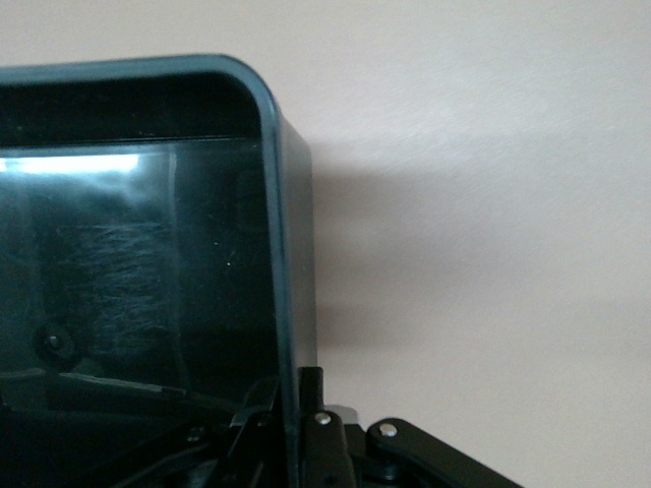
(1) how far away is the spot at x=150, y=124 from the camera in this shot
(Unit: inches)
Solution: The camera is 5.8 in from the spot at x=150, y=124.
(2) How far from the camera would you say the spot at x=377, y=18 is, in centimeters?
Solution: Looks like 22.1 cm.
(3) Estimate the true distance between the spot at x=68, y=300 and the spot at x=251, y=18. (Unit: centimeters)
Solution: 19.1 cm
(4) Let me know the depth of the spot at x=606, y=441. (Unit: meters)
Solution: Its depth is about 0.256 m.
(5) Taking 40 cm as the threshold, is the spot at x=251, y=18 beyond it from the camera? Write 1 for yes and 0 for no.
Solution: 0
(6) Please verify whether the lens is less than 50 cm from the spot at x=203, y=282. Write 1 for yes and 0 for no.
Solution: 1
